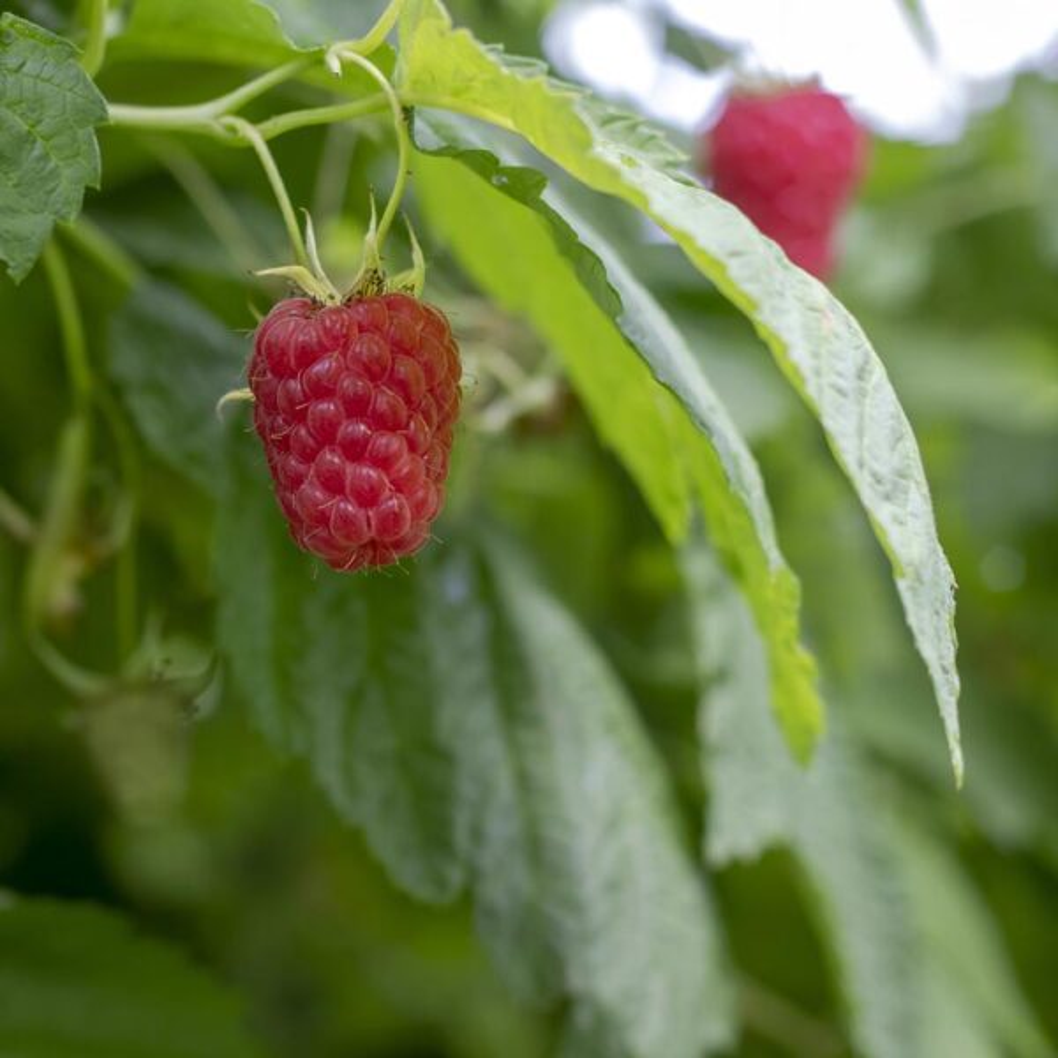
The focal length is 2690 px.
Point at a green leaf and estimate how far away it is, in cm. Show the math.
Location: (626, 381)
Opposite edges: (420, 122), (817, 736)
Size in the image = √((817 − 420)² + (736 − 122)²) = 731 px
True size ≈ 6.8 cm
Distance from the camera = focal length × true size / size in the image = 2690 × 6.8 / 731 = 25.0 cm
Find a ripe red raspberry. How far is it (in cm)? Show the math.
Location: (358, 422)
Opposite edges: (351, 302), (362, 566)
Size in the image = √((362 − 351)² + (566 − 302)²) = 264 px
True size ≈ 2.2 cm
Distance from the camera = focal length × true size / size in the image = 2690 × 2.2 / 264 = 22.4 cm
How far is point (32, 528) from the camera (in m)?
0.308
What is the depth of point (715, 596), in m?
0.330
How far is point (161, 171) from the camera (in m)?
0.336
